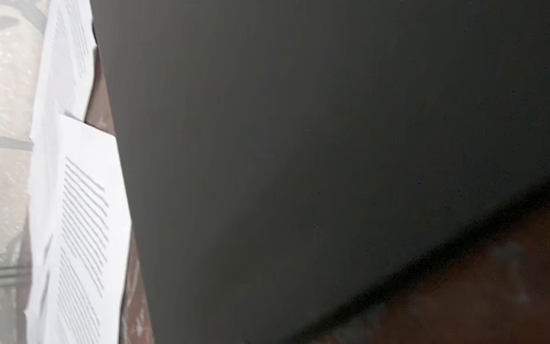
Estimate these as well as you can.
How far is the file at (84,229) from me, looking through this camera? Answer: 11.1 inches
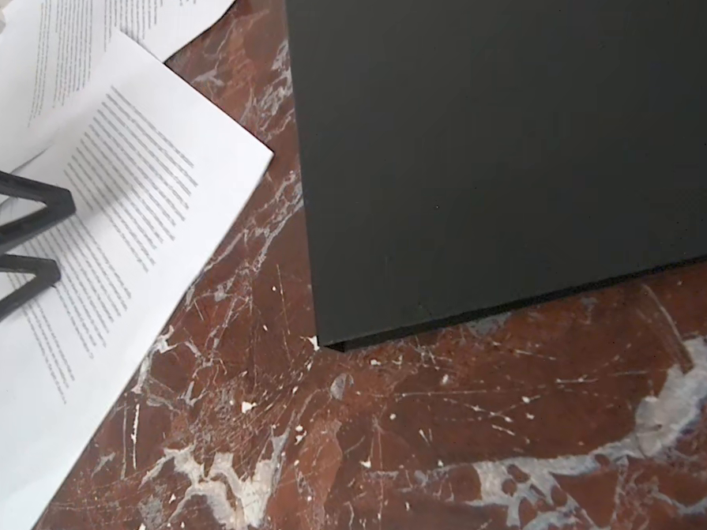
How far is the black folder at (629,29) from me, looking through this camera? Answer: 8.1 inches
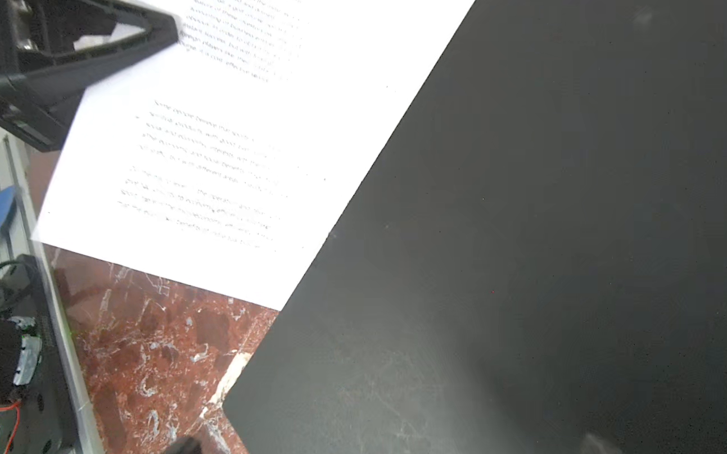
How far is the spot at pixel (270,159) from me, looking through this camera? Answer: 9.2 inches
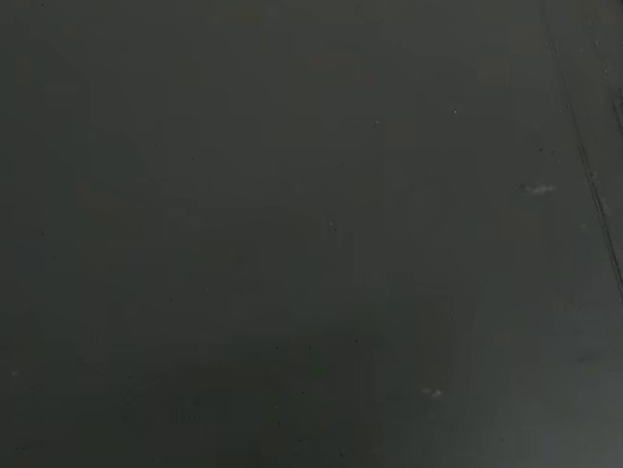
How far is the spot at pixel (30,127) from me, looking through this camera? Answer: 10.1 inches
